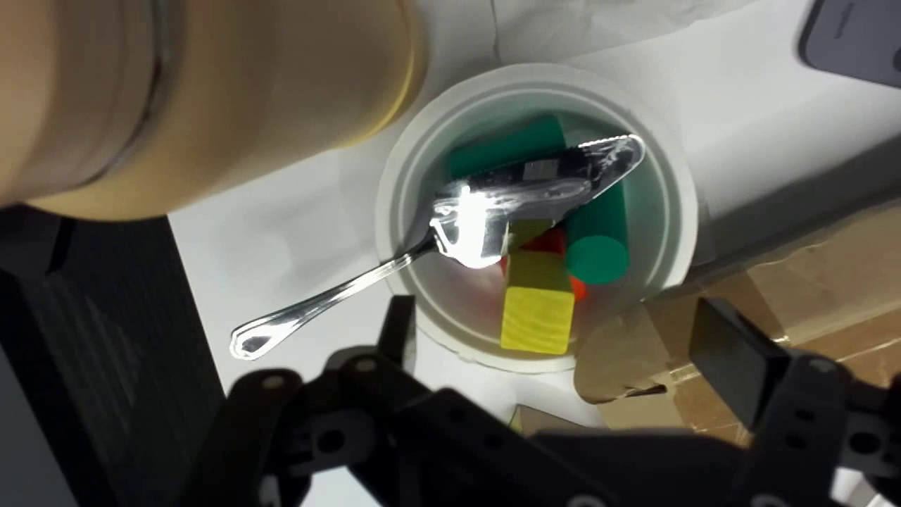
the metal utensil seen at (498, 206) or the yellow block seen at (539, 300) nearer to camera yellow block
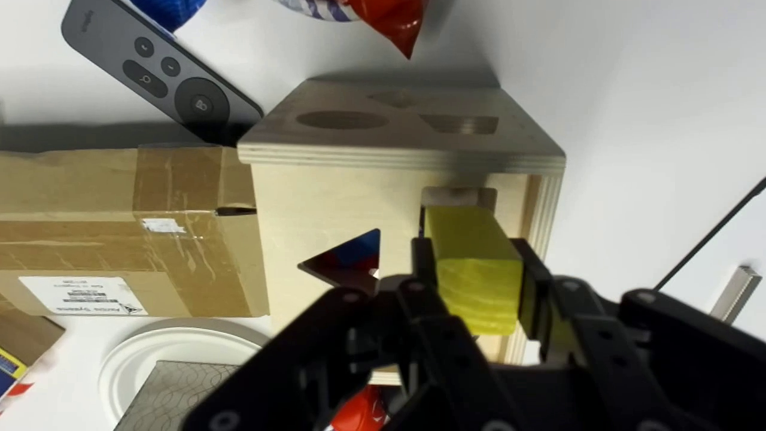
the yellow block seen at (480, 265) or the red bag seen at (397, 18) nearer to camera yellow block
